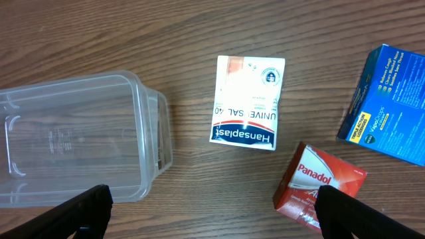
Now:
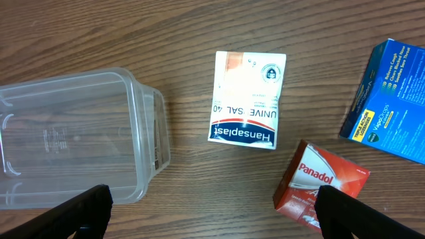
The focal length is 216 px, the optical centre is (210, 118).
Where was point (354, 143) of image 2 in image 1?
[351, 145]
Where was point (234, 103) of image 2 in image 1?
[234, 105]
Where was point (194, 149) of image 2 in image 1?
[196, 150]
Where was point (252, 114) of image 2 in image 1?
[252, 116]
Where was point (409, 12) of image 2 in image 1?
[402, 19]
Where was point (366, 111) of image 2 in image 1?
[362, 113]
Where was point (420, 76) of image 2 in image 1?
[413, 79]
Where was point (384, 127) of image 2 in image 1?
[380, 129]
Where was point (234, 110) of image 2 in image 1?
[235, 112]
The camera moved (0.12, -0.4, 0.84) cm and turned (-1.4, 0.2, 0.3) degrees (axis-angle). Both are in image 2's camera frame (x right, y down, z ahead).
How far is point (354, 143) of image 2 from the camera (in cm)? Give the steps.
Match in image 1: (351, 145)
Lens distortion: small
With the camera's turn undone = (351, 145) rotated by (1.4, -0.2, -0.3) degrees = (350, 139)
Disparity in x = 350 − 354 = -4 px, too small to triangulate
Depth by eye ≈ 25.8 cm
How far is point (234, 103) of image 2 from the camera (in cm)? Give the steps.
Match in image 1: (234, 105)
Lens distortion: small
With the camera's turn undone = (234, 105) rotated by (1.4, -0.2, -0.3) degrees = (233, 100)
Disparity in y = 100 − 103 = -3 px, too small to triangulate
Depth by eye ≈ 24.6 cm
